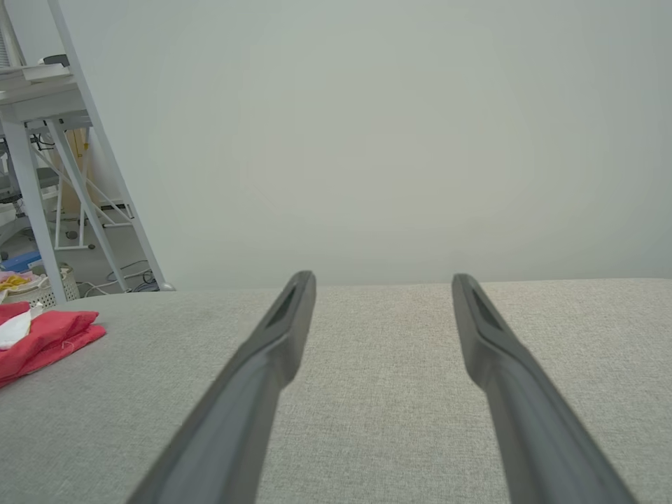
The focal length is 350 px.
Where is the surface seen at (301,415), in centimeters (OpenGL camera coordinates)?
(-2.9, -13.8, -29.2)

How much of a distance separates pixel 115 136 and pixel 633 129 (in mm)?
988

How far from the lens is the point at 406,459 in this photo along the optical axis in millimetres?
240

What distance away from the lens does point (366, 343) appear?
365 millimetres

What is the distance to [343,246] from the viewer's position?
729mm

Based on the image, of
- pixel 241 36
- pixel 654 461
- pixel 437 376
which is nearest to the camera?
pixel 654 461

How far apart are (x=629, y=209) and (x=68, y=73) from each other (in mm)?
1220

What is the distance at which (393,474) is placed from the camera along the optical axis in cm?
23.3

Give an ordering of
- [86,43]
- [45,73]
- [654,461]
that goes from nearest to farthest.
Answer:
1. [654,461]
2. [86,43]
3. [45,73]

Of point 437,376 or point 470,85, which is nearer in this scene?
point 437,376

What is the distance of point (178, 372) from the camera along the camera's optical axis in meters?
0.37

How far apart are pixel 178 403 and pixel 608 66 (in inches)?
27.74

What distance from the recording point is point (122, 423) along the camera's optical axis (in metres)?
0.32

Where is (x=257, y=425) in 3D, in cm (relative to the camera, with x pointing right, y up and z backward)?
(-1.6, -3.5, -7.0)

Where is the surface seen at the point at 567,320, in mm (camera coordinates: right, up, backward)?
(251, -74, -348)

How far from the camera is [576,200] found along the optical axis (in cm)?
55.7

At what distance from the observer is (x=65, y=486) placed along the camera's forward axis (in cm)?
27.5

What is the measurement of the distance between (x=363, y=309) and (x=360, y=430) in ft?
0.59

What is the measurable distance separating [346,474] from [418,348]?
0.468 ft

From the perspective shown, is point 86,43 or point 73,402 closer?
point 73,402

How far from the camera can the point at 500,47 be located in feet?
1.62

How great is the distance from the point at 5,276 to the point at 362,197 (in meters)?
1.58
